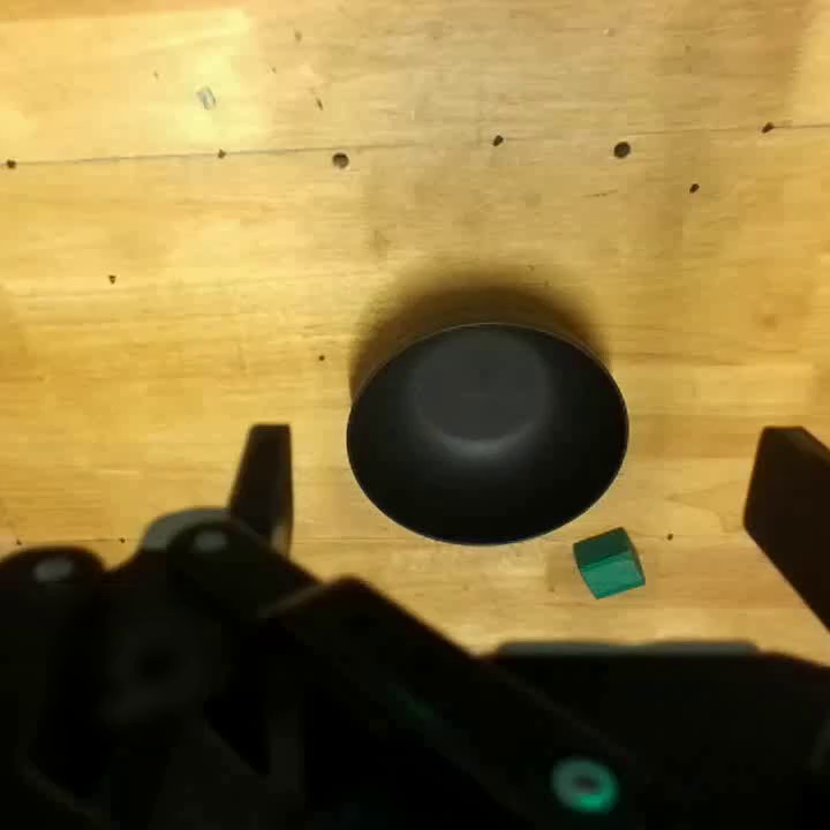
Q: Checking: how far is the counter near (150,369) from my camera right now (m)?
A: 0.597 meters
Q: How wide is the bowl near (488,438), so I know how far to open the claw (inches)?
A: 7.2 inches
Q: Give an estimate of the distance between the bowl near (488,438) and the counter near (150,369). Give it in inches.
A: 9.7 inches
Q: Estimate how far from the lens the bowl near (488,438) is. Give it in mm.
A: 618 millimeters
